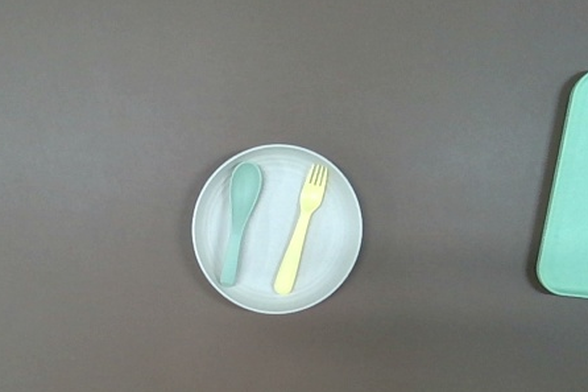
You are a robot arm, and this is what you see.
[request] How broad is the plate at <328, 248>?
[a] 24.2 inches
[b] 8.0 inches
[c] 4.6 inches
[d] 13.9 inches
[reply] b
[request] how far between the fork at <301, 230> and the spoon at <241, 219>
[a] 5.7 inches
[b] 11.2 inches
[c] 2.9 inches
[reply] c
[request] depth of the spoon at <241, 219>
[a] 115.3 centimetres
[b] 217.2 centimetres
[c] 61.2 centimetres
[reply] c
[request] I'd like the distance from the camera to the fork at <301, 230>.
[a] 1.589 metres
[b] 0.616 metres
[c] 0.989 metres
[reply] b
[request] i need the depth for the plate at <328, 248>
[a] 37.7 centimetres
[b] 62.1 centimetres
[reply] b
